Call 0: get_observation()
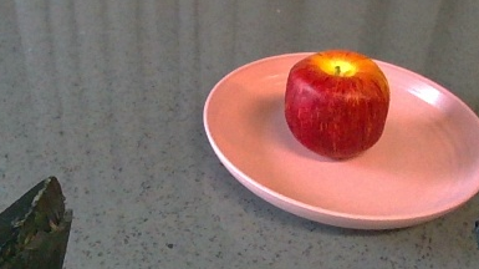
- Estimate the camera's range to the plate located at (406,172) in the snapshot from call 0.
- approximately 32.9 centimetres
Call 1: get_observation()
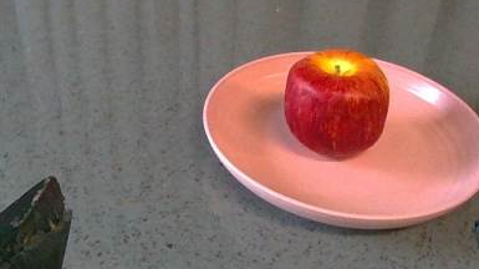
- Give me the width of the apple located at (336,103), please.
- approximately 6.6 centimetres
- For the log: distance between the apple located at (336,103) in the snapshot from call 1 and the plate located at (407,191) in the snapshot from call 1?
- approximately 7.4 centimetres
